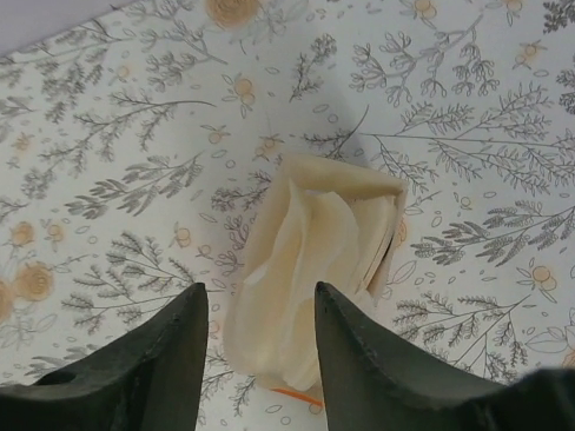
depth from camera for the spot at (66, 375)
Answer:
76 mm
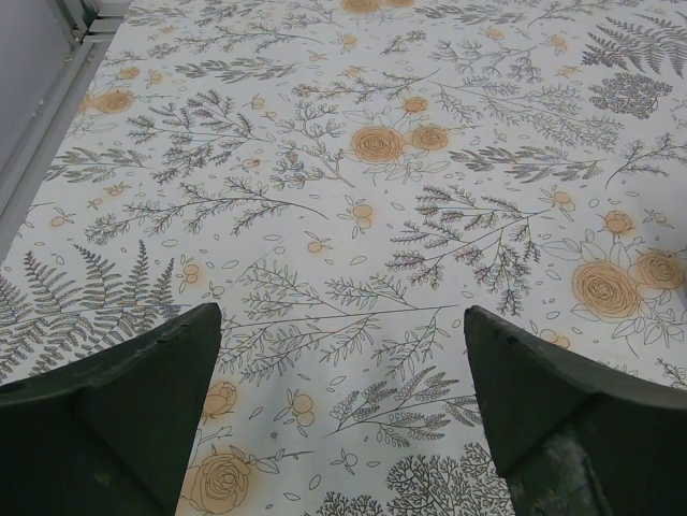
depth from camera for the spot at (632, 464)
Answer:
63 mm
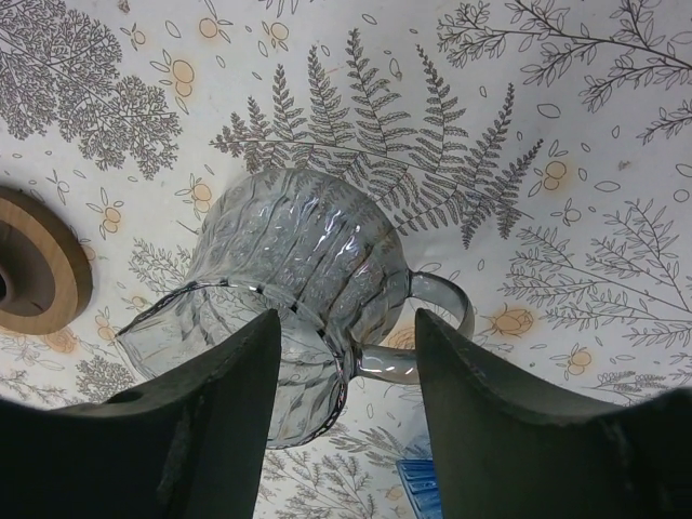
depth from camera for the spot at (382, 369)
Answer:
146 mm
